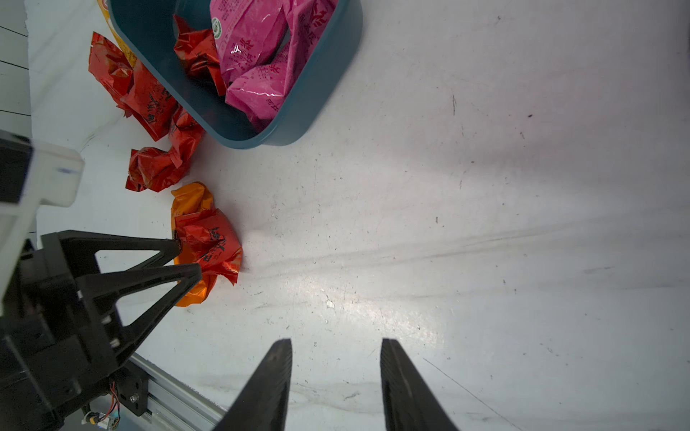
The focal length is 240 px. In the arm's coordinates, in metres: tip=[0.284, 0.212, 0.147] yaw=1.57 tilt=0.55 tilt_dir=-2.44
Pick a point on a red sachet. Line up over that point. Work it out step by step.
Red sachet: pixel (195, 47)
Spot straight below the gripper: (393, 269)
Gap right in the image ≈ -0.180 m
Gap up in the image ≈ 0.191 m
Image right, in the arm's axes = (cos(yaw), sin(yaw)) = (cos(1.57), sin(1.57)) = (0.001, 1.000)
Image up, in the arm's axes = (-sin(yaw), cos(yaw)) = (-1.000, 0.001)
Move = gap right * image right + gap up * image up = -0.180 * (0.001, 1.000) + 0.191 * (-1.000, 0.001) = (-0.191, -0.180) m
Target = tip + move = (0.284, 0.212) + (-0.191, -0.180) = (0.093, 0.032) m
Distance to move = sqrt((-0.191)^2 + (-0.180)^2) = 0.262 m
Lined up before the move (within 0.02 m)? 0.262 >= 0.02, so no
